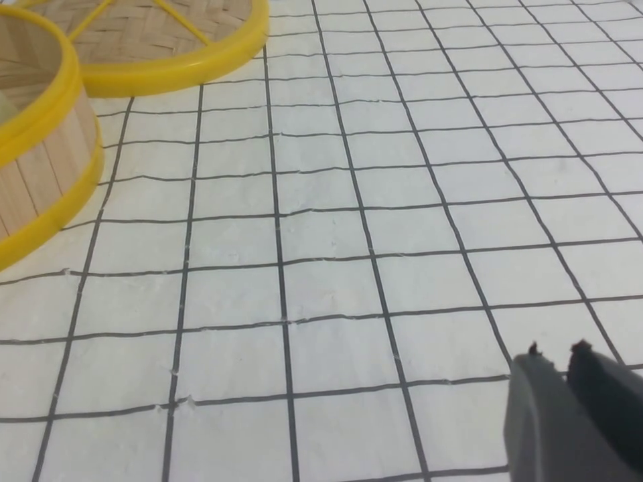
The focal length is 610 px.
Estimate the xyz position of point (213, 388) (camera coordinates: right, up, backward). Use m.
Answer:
(-0.045, -0.062, -0.252)

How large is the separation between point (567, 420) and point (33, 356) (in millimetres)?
239

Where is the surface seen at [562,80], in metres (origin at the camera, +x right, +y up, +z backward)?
(0.180, 0.120, -0.459)

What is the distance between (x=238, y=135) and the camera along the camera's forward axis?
1.318 feet

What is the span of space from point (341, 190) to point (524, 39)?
0.871 feet

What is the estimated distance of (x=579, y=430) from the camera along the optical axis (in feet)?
0.28

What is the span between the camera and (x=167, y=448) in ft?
0.76

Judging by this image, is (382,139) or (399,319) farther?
(382,139)

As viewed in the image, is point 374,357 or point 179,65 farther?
point 179,65

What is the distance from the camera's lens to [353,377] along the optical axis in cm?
25.6

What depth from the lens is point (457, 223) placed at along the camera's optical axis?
33.3 centimetres

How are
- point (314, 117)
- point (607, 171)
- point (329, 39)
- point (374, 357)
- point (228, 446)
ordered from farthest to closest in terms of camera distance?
point (329, 39), point (314, 117), point (607, 171), point (374, 357), point (228, 446)

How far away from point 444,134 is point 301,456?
0.25 metres

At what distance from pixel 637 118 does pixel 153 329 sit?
1.133 ft

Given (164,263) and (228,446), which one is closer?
(228,446)

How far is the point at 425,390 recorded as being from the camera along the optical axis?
25.0 cm

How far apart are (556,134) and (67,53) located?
30.4 cm

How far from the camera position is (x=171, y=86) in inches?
17.48

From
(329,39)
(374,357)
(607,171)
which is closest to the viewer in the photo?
(374,357)

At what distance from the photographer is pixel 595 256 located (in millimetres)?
312

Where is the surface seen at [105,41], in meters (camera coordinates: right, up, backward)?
(-0.159, 0.146, -0.451)

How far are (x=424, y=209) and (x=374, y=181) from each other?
0.122ft

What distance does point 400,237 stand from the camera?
32.4 centimetres
